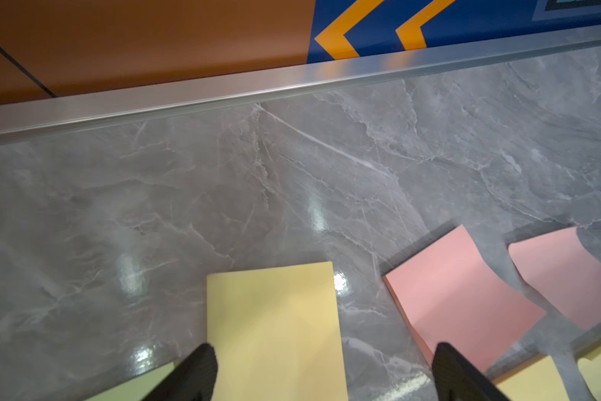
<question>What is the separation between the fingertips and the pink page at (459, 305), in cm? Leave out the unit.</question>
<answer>12.5</answer>
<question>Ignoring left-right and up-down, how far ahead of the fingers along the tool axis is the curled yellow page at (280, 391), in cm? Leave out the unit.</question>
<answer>2.2</answer>
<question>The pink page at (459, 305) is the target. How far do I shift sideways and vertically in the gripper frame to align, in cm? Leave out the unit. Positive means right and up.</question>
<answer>9.3, -4.7</answer>
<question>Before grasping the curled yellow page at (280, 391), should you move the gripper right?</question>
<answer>No.</answer>
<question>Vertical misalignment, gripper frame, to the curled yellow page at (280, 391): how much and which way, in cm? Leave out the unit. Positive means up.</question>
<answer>-5.9</answer>
